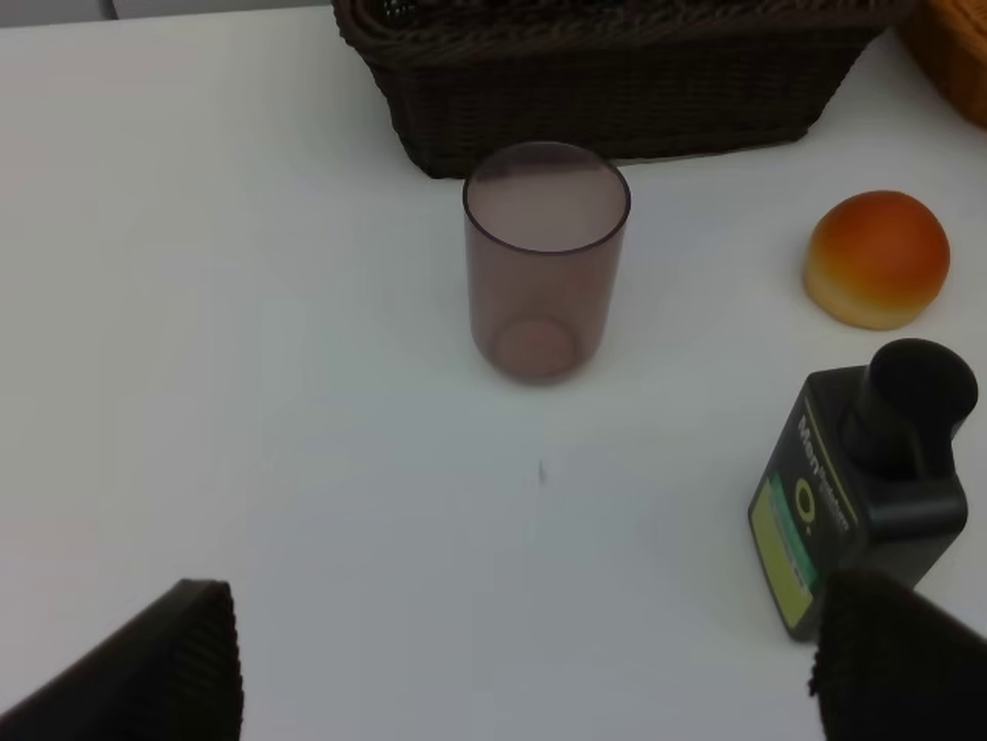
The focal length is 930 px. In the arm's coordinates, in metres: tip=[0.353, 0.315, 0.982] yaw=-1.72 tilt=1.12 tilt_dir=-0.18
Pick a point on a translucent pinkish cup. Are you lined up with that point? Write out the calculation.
Translucent pinkish cup: at (548, 255)
Spot straight below the gripper: below the picture
Gap right in the picture ~ 0.023 m
Gap up in the picture ~ 0.207 m
Picture right, in the arm's axes = (cos(yaw), sin(yaw)) = (cos(-1.72), sin(-1.72)) = (-0.149, -0.989)
Picture up, in the arm's axes = (-sin(yaw), cos(yaw)) = (0.989, -0.149)
Move = gap right * picture right + gap up * picture up = 0.023 * (-0.149, -0.989) + 0.207 * (0.989, -0.149) = (0.201, -0.054) m
Goal = tip + move = (0.353, 0.315) + (0.201, -0.054) = (0.554, 0.261) m
Length of the move = sqrt(0.201**2 + (-0.054)**2) = 0.208 m
Lined up (within 0.02 m)? 0.208 >= 0.02, so no
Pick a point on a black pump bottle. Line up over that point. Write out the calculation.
Black pump bottle: at (864, 494)
Spot straight below the gripper: below the picture
Gap right in the picture ~ 0.112 m
Gap up in the picture ~ 0.098 m
Picture right, in the arm's axes = (cos(yaw), sin(yaw)) = (cos(-1.72), sin(-1.72)) = (-0.149, -0.989)
Picture up, in the arm's axes = (-sin(yaw), cos(yaw)) = (0.989, -0.149)
Move = gap right * picture right + gap up * picture up = 0.112 * (-0.149, -0.989) + 0.098 * (0.989, -0.149) = (0.080, -0.125) m
Goal = tip + move = (0.353, 0.315) + (0.080, -0.125) = (0.433, 0.190) m
Length of the move = sqrt(0.080**2 + (-0.125)**2) = 0.148 m
Lined up to begin with (within 0.02 m)? 0.148 >= 0.02, so no
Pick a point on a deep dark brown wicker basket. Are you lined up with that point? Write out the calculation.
Deep dark brown wicker basket: at (617, 93)
Spot straight below the gripper: below the picture
Gap right in the picture ~ 0.068 m
Gap up in the picture ~ 0.363 m
Picture right, in the arm's axes = (cos(yaw), sin(yaw)) = (cos(-1.72), sin(-1.72)) = (-0.149, -0.989)
Picture up, in the arm's axes = (-sin(yaw), cos(yaw)) = (0.989, -0.149)
Move = gap right * picture right + gap up * picture up = 0.068 * (-0.149, -0.989) + 0.363 * (0.989, -0.149) = (0.349, -0.121) m
Goal = tip + move = (0.353, 0.315) + (0.349, -0.121) = (0.702, 0.194) m
Length of the move = sqrt(0.349**2 + (-0.121)**2) = 0.369 m
Lined up (within 0.02 m)? 0.369 >= 0.02, so no
